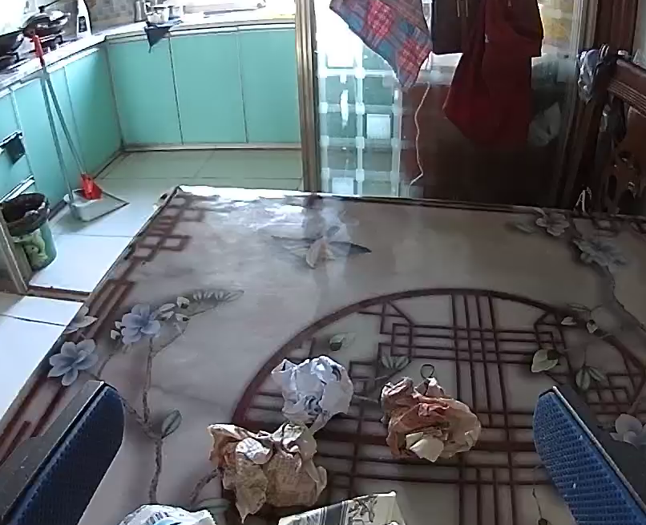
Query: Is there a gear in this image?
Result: No
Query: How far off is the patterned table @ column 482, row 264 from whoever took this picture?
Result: 60.3 cm
